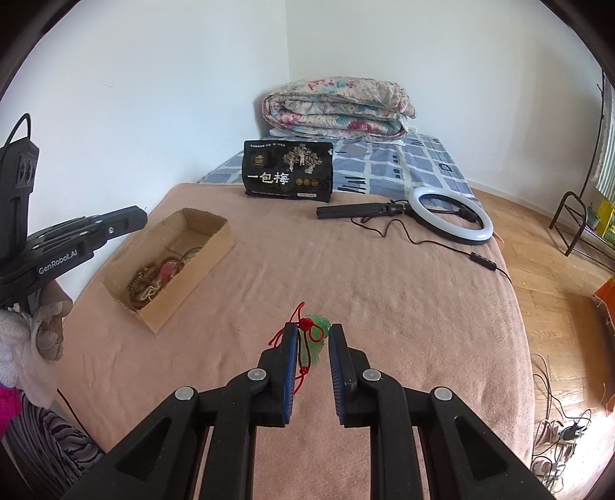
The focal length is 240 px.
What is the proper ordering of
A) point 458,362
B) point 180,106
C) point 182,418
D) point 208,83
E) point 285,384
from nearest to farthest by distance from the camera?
point 182,418, point 285,384, point 458,362, point 180,106, point 208,83

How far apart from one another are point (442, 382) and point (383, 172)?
2.319ft

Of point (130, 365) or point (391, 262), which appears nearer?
point (130, 365)

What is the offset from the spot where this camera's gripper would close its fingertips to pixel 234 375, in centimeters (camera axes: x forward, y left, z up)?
(16.3, 10.5, -11.3)

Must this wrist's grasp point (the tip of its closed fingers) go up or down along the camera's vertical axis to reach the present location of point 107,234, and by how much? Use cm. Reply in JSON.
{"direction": "up", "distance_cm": 6.3}

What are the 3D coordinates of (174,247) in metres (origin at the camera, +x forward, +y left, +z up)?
(0.477, 0.309, 0.044)

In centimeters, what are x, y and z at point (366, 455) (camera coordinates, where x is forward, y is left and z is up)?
(21.2, -6.8, -22.6)

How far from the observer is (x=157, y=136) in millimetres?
546

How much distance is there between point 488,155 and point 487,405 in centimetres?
169.9

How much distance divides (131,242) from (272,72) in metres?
1.226

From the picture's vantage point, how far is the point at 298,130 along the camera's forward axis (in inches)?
41.62

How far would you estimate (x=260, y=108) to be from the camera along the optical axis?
41.22 inches

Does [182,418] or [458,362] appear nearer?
[182,418]

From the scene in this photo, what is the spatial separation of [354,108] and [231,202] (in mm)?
779

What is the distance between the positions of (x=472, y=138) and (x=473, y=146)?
59 millimetres

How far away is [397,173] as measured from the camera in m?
0.758

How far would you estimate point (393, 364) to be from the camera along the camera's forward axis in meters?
0.295

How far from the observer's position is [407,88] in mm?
1087

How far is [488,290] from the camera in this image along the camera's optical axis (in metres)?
0.368

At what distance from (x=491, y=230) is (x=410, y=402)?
59.8 cm

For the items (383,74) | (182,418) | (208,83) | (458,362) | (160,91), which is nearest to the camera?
(182,418)

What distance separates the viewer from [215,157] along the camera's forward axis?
0.857 m

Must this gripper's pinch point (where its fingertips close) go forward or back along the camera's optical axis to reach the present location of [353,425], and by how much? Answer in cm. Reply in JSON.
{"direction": "back", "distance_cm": 6.2}

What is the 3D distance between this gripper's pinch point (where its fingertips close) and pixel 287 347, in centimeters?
3.4

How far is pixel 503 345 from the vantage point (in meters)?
0.285

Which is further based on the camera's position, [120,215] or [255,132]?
[255,132]
